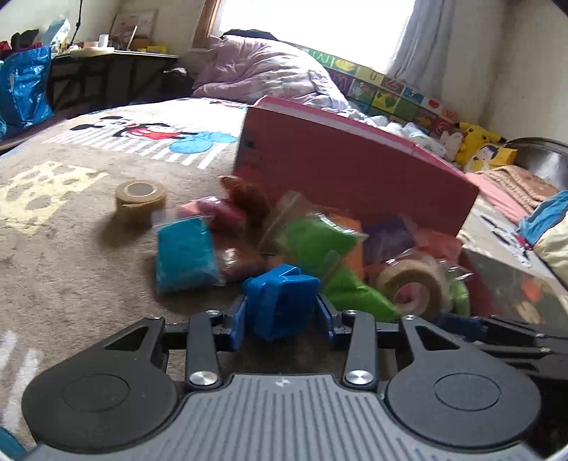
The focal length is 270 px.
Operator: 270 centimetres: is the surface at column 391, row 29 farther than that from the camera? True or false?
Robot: False.
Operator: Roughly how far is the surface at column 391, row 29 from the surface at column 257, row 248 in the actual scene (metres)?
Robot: 1.975
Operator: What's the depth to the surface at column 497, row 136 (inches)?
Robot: 54.0
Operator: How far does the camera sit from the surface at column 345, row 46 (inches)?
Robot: 56.4
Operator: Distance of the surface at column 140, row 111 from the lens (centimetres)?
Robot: 59.5
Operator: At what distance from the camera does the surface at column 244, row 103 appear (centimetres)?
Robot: 108.3
